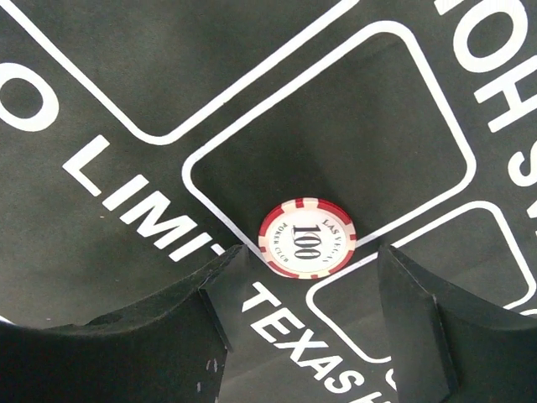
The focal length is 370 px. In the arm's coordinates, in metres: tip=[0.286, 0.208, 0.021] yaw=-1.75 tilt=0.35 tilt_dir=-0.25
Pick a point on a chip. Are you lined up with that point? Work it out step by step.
Chip: pixel (307, 231)
Spot straight below the gripper: (312, 248)
Error right in the picture ≈ -0.003 m
Error up in the picture ≈ 0.009 m
Picture right, in the arm's axes = (cos(yaw), sin(yaw)) = (cos(-1.75), sin(-1.75)) = (-0.178, -0.984)
Picture up, in the arm's axes = (-sin(yaw), cos(yaw)) = (0.984, -0.178)
Move = error right × picture right + error up × picture up = -0.003 × (-0.178, -0.984) + 0.009 × (0.984, -0.178) = (0.009, 0.001) m
Goal = tip + move = (0.286, 0.208) + (0.009, 0.001) = (0.295, 0.209) m
Distance to move = √(0.009² + 0.001²) = 0.009 m
Lined up (within 0.02 m)? 0.009 < 0.02, so yes
